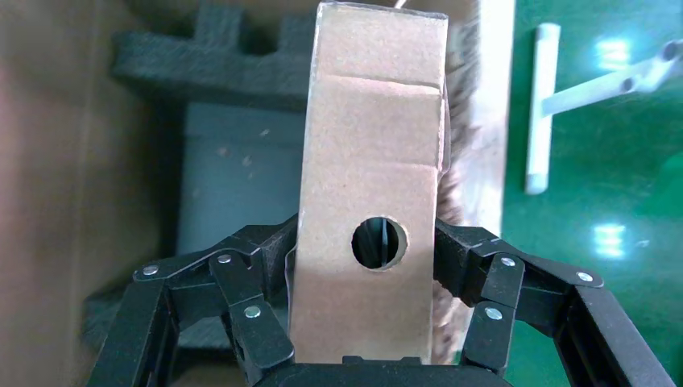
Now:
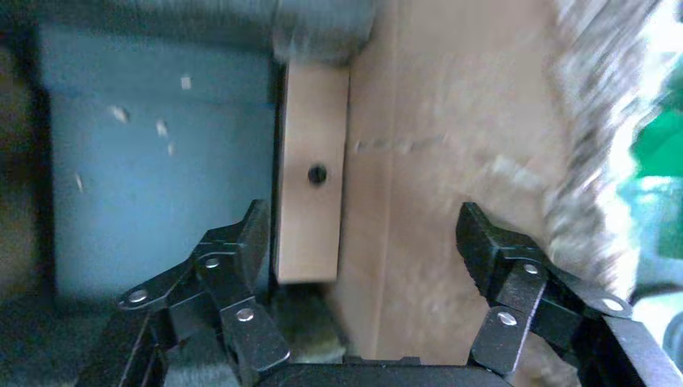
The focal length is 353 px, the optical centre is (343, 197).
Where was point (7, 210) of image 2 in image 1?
[159, 207]
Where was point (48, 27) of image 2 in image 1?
[193, 103]
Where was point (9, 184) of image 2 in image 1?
[162, 191]
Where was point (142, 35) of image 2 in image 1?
[242, 106]
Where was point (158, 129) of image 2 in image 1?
[245, 161]
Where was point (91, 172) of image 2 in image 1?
[203, 187]
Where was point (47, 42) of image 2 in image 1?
[192, 110]
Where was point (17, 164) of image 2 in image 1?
[166, 180]
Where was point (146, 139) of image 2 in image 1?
[238, 168]
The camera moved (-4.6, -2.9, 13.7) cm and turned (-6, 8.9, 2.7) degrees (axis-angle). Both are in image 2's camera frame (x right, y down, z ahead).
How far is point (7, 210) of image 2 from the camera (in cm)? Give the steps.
In image 1: (159, 207)
Lens distortion: small
With the camera's turn undone = (159, 207) rotated by (6, -8.9, -2.7) degrees = (82, 180)
Parallax in x = 82 − 7 = 75 px
Pixels from centre = 82 − 343 = -261 px
Depth = (focal length × move right − pixels from centre × move ahead) ÷ parallax = (353 × (-4.6) − (-261) × 13.7) ÷ 75 = (-1623.8 − (-3575.7)) ÷ 75 = 1951.9 ÷ 75 = 26.0 cm
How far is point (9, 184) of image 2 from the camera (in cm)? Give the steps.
In image 1: (162, 191)
Lens distortion: small
With the camera's turn undone = (162, 191) rotated by (6, -8.9, -2.7) degrees = (84, 162)
Parallax in x = 84 − 9 = 75 px
Pixels from centre = 84 − 343 = -259 px
Depth = (focal length × move right − pixels from centre × move ahead) ÷ parallax = (353 × (-4.6) − (-259) × 13.7) ÷ 75 = (-1623.8 − (-3548.3)) ÷ 75 = 1924.5 ÷ 75 = 25.7 cm
